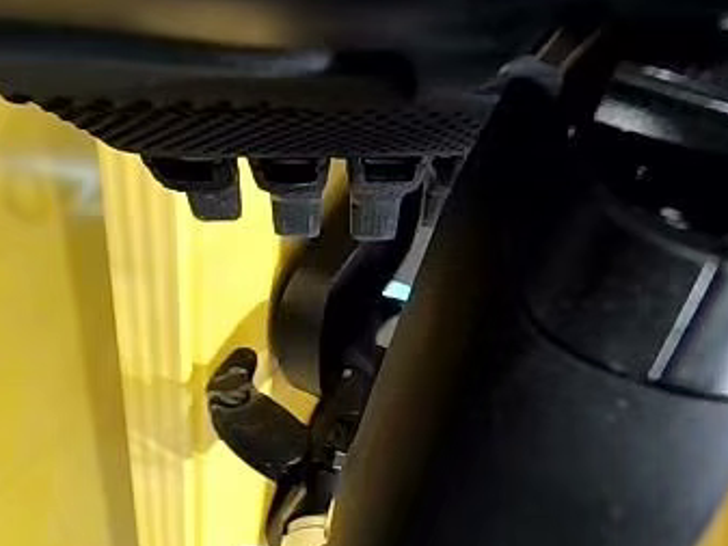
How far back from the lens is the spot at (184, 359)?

380 millimeters

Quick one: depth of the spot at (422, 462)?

66 millimeters

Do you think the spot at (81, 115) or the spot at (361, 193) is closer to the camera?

the spot at (81, 115)

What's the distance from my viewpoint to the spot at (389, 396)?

74 millimeters

